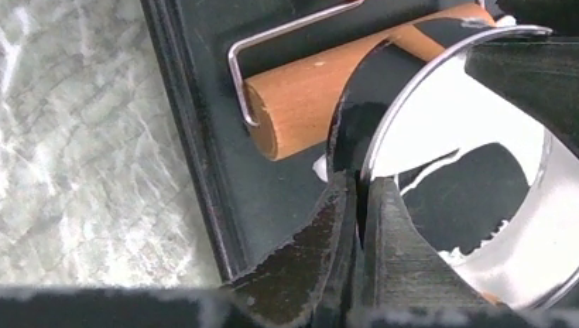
How far back from the lens is point (79, 122)? Tell me briefly.

The camera is 21.2 centimeters from point (79, 122).

How far back from the lens is point (141, 187)? Tell me briefly.

The camera is 22.5 centimeters from point (141, 187).

How far back from the lens is point (557, 279)? Tell me briefly.

The camera is 16.5 centimeters from point (557, 279).

How far back from the lens is point (535, 200)? Tell me briefly.

The camera is 17.7 centimeters from point (535, 200).

How far back from the lens is point (43, 197)? Tell me briefly.

The camera is 21.3 centimeters from point (43, 197).

How far back from the lens is point (417, 190)? Tell me briefly.

The camera is 17.3 centimeters from point (417, 190).

What depth would a depth sensor at the camera report for point (271, 164)? Tell me briefly.

Roughly 24.3 centimeters from the viewpoint.

